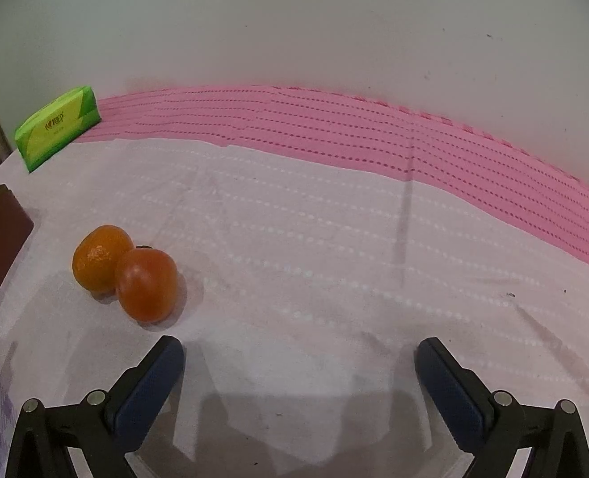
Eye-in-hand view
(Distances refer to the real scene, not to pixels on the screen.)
distance from point (508, 208) to point (346, 195) - 0.139 metres
depth at point (523, 204) - 0.177 metres
3D dist point (523, 204) to point (85, 224) - 0.354 metres
point (137, 343) z-depth - 0.110 metres
d_depth(point (346, 195), point (105, 286)) - 0.062 metres
